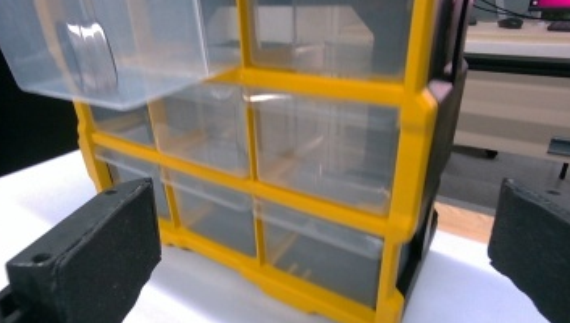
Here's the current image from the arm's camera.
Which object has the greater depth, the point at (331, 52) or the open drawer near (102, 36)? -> The point at (331, 52), by depth.
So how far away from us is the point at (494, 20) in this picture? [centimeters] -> Around 143.0 centimeters.
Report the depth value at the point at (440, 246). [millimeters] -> It's about 392 millimeters away.
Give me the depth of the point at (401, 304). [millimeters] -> The camera is 259 millimeters from the point at (401, 304).
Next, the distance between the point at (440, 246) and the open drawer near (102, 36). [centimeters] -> Around 37.8 centimeters.
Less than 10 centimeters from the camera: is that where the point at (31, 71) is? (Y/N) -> N
